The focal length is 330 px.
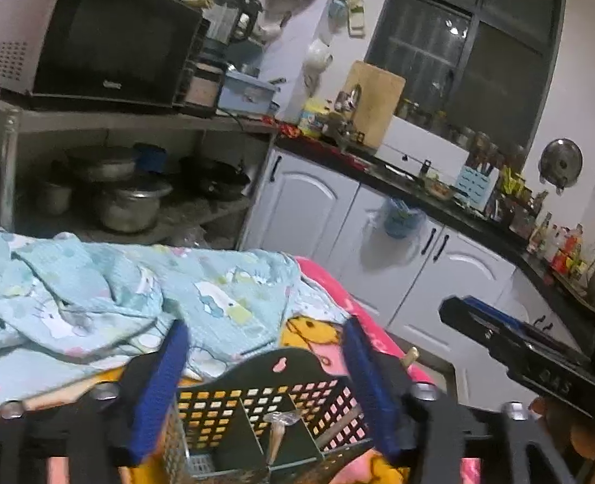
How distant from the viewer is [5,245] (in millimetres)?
369

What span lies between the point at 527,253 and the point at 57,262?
190.8cm

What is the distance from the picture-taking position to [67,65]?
1.405 ft

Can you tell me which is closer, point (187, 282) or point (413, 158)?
point (187, 282)

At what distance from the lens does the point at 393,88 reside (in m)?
1.73

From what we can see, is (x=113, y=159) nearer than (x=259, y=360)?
No

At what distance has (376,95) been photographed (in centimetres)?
175.4

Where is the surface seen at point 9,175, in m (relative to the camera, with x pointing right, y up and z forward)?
(-0.476, 0.116, 0.396)

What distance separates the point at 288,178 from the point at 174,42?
0.92 m

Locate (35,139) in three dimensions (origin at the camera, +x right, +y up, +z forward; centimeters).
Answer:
(-73.9, 30.3, 70.5)

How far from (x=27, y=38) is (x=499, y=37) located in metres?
2.33

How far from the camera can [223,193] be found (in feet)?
4.38

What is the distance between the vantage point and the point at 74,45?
418 mm

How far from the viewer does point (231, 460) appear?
25.1cm

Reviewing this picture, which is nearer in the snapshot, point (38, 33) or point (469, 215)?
point (38, 33)

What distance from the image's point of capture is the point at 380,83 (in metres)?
1.73

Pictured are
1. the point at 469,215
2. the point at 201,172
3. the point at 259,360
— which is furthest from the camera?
the point at 469,215

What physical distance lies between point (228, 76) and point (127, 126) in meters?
0.51

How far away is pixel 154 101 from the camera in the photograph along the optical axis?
68.0 centimetres

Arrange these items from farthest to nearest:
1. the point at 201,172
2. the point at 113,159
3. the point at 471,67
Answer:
the point at 471,67 → the point at 201,172 → the point at 113,159

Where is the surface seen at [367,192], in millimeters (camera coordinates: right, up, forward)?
(304, 211, 1405)

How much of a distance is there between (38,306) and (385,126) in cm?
185.4

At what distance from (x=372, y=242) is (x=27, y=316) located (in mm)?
1337
